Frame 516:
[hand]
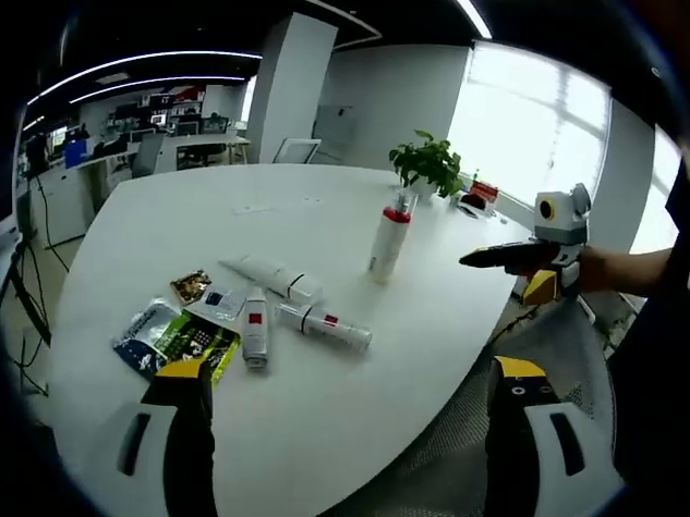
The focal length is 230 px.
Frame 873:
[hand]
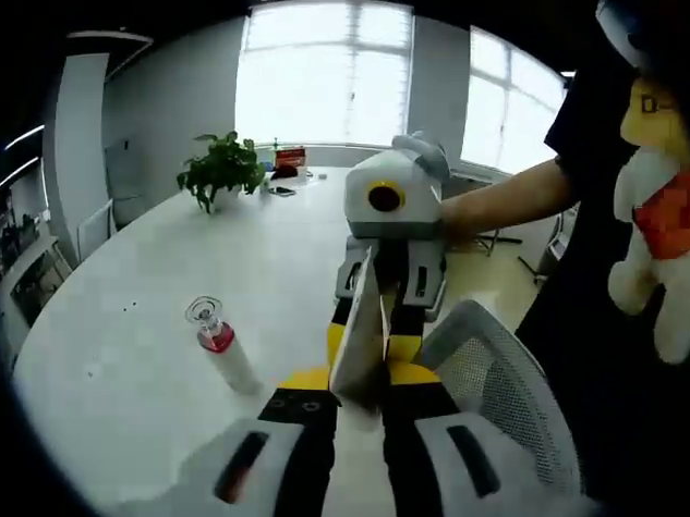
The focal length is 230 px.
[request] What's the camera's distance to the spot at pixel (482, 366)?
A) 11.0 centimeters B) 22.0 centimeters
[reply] B
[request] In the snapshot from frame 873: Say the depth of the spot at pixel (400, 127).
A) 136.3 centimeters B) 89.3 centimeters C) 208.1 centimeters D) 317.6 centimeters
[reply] C
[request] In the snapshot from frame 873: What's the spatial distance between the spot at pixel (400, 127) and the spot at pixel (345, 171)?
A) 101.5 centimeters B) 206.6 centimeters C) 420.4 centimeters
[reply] A
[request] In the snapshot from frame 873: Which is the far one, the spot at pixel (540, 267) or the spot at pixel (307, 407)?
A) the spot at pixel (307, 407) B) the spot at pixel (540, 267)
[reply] B
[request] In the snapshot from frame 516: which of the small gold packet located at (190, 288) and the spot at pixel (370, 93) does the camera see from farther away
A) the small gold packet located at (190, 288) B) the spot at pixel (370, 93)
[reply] B
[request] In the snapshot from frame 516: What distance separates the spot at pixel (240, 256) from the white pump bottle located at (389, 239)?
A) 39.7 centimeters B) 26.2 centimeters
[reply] B
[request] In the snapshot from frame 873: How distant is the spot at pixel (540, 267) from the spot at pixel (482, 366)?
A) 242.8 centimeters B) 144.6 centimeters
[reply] A
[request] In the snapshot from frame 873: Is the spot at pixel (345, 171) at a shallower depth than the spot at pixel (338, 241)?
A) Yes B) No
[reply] B
